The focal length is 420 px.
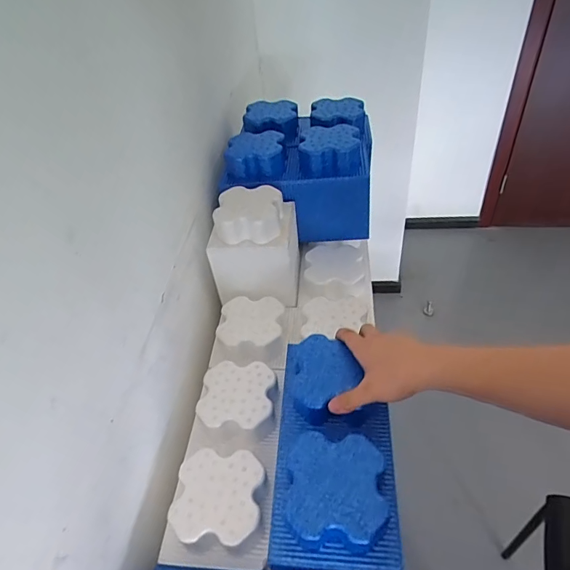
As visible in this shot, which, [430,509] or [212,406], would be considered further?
[430,509]

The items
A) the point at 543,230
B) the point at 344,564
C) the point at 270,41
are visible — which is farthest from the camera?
the point at 543,230

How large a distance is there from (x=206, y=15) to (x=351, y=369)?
1.224m

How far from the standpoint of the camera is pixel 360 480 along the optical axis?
1.589 feet

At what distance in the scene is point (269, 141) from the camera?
2.726ft

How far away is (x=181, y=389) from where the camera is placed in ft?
2.161

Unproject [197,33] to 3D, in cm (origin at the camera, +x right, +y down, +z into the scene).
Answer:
(-28.4, -81.4, 137.4)

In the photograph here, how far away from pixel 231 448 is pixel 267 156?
52.3cm

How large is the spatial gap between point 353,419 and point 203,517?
0.229 meters

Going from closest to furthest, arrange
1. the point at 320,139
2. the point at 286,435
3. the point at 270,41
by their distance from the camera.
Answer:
the point at 286,435 < the point at 320,139 < the point at 270,41

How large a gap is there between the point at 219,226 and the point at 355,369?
0.352 m

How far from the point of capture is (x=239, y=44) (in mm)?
1312

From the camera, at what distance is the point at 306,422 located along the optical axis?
0.585 m

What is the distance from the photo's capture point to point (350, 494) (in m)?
0.475

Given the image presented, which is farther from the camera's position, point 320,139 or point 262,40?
point 262,40

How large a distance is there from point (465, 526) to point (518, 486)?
0.226 m

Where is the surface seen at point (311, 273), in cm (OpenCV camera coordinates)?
(5.3, -2.4, 84.3)

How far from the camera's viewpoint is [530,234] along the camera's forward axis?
237.8 cm

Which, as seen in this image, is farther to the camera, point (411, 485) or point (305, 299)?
point (411, 485)

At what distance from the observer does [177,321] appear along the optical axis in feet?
2.242

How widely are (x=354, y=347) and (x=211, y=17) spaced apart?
1.190 metres

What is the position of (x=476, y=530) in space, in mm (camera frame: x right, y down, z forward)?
(648, 830, 1434)

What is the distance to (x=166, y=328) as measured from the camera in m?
0.653
